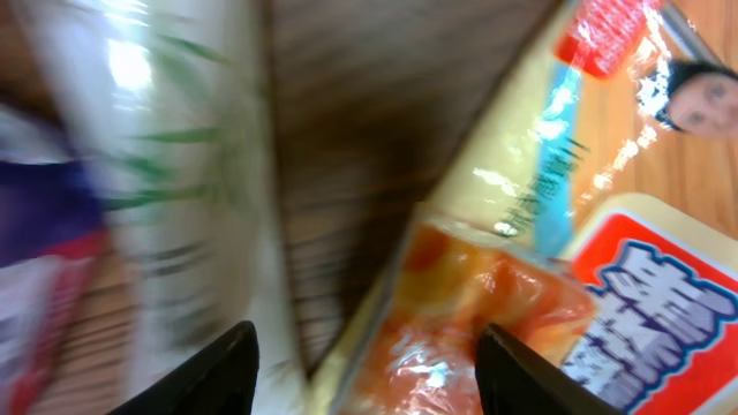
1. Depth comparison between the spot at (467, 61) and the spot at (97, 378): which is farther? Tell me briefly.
The farther one is the spot at (97, 378).
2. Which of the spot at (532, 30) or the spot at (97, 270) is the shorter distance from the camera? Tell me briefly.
Should be the spot at (532, 30).
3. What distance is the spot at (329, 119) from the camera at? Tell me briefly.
It's roughly 0.125 meters from the lens.
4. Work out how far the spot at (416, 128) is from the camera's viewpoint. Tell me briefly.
I'd estimate 0.126 meters.
